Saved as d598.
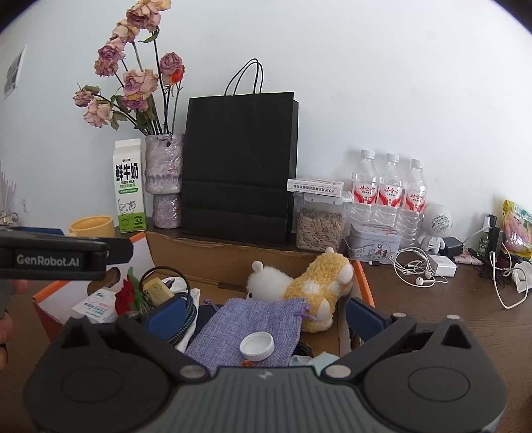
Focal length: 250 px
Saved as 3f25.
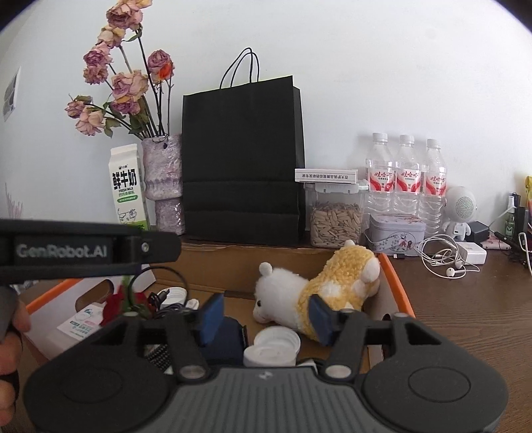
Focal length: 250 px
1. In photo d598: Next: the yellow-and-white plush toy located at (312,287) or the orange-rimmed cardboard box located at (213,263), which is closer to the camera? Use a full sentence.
Weighing the yellow-and-white plush toy located at (312,287) against the orange-rimmed cardboard box located at (213,263) for camera distance, the nearer is the yellow-and-white plush toy.
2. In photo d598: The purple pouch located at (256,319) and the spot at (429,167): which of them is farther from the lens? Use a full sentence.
Of the purple pouch located at (256,319) and the spot at (429,167), the one farther from the camera is the spot at (429,167).
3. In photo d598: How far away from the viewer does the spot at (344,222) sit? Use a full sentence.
The camera sees the spot at (344,222) at a depth of 48.8 centimetres.
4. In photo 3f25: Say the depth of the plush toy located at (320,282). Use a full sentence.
In camera coordinates, the plush toy located at (320,282) has a depth of 21.5 centimetres.
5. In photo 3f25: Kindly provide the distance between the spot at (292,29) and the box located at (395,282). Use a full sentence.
In the real scene, the spot at (292,29) and the box located at (395,282) are separated by 58.2 centimetres, point to point.
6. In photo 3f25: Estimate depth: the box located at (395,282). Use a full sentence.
The image puts the box located at (395,282) at a depth of 18.6 centimetres.
